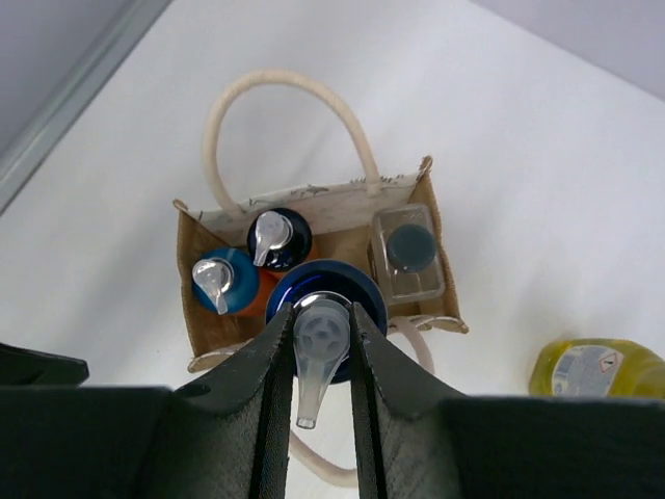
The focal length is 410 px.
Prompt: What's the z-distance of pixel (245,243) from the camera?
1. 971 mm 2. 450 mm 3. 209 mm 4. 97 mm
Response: 2

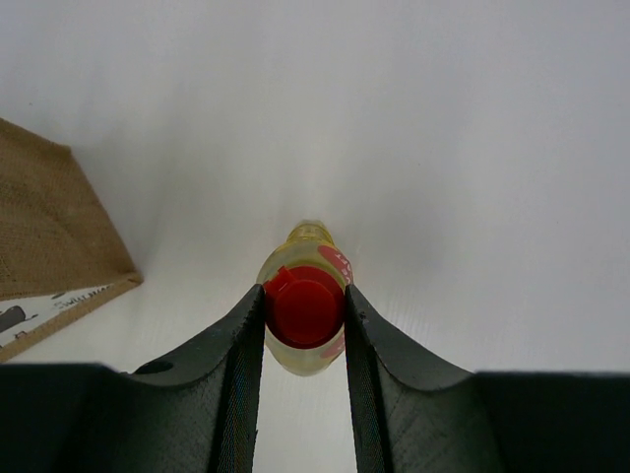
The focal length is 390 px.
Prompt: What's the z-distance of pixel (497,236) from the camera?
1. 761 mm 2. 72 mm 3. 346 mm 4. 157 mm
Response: 3

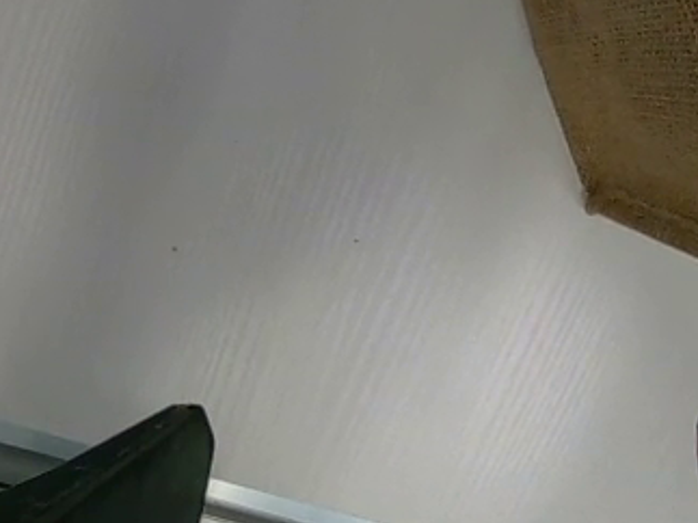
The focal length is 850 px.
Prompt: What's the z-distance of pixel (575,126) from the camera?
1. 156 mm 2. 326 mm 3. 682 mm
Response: 2

